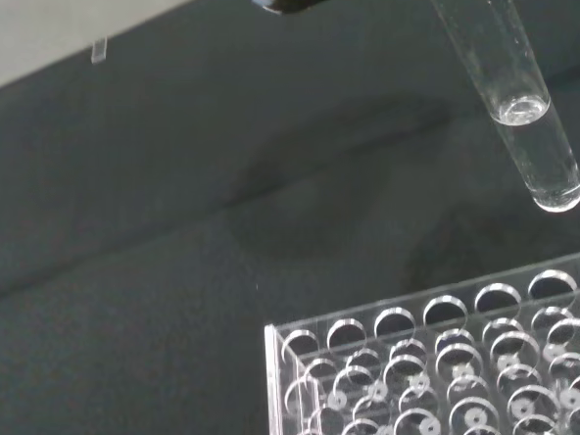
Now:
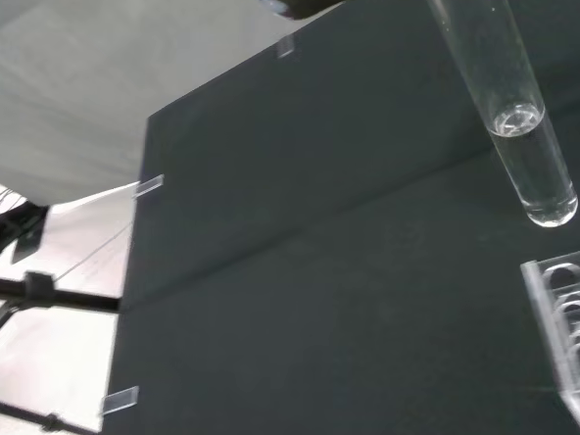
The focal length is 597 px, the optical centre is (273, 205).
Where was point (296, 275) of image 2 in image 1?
[56, 326]
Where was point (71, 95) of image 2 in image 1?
out of view
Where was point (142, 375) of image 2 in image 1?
out of view
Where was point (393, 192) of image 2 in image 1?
[176, 234]
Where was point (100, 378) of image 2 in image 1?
out of view
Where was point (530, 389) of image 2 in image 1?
out of view
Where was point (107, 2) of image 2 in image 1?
out of view
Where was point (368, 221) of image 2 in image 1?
[145, 266]
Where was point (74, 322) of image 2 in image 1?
out of view
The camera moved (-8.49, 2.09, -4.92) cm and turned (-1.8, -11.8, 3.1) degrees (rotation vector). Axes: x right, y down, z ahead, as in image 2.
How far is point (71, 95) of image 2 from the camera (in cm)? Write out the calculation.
Same point in image 1: out of view, so can't triangulate
Depth by eye: about 172.5 cm
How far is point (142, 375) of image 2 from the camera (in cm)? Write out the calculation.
Same point in image 1: out of view, so can't triangulate
Depth by eye: about 58.1 cm
